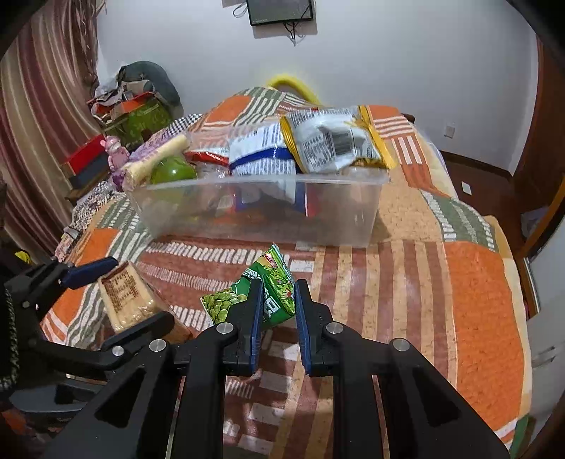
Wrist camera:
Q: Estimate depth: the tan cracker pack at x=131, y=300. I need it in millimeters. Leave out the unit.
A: 121
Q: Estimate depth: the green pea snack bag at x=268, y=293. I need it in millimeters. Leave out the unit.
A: 120
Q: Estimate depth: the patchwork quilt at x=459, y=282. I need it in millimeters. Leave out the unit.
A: 134
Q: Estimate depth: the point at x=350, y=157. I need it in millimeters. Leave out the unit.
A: 137
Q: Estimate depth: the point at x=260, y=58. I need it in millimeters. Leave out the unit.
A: 1101
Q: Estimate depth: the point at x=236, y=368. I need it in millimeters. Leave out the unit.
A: 63
